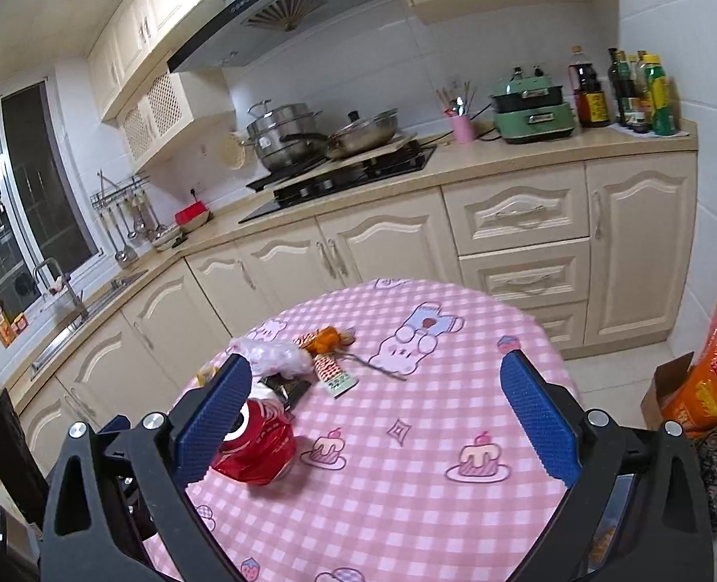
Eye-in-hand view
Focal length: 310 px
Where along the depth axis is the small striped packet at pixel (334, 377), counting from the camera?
~37.2 centimeters.
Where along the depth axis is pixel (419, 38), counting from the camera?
~94.0 centimeters.
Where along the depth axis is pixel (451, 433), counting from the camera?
~26.0 centimeters.
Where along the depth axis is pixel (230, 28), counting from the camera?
~75.7 centimeters.
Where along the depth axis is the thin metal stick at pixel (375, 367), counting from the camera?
~37.6 centimeters.
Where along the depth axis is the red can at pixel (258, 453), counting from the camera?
~26.6 centimeters.
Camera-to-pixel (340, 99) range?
~121.0 centimeters.
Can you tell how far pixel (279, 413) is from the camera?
~30.5 centimeters.
